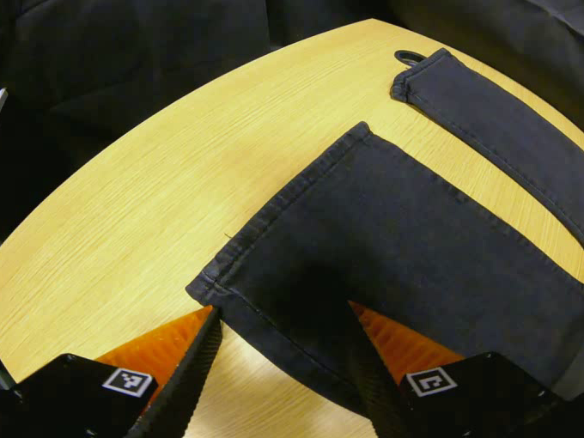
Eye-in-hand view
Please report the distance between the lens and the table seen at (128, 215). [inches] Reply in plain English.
Maybe 6.9 inches.
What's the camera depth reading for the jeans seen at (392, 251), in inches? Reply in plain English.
It's roughly 6.6 inches from the lens.
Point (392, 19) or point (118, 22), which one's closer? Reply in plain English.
Point (118, 22) is nearer.
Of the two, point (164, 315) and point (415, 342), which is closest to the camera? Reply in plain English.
Should be point (415, 342).
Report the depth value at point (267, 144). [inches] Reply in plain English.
Around 8.1 inches.
